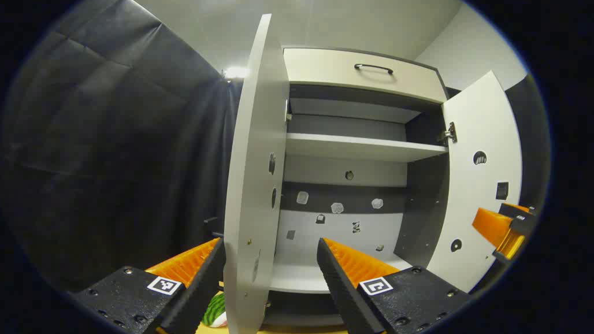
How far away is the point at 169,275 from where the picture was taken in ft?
0.231

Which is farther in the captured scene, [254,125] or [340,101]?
[340,101]

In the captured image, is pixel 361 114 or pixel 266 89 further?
pixel 361 114

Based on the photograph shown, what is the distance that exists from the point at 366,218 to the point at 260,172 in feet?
1.845

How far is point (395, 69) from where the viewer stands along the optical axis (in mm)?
436

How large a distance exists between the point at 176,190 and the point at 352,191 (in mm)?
735

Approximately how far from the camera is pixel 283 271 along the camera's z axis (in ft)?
1.675

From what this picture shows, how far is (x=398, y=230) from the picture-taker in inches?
24.27

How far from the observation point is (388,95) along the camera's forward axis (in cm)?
45.2

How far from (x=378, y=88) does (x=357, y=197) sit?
0.414 meters

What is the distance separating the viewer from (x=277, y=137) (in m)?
0.305

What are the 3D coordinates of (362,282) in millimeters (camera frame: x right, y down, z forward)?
(36, 68, 74)

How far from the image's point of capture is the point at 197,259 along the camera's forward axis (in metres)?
0.101

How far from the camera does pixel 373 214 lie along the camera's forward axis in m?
0.634

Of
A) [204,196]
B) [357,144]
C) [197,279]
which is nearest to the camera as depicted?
[197,279]

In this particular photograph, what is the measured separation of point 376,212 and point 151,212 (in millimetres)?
850

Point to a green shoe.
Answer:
(215, 309)

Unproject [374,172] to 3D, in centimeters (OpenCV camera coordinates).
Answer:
(28.6, 2.5, 64.3)
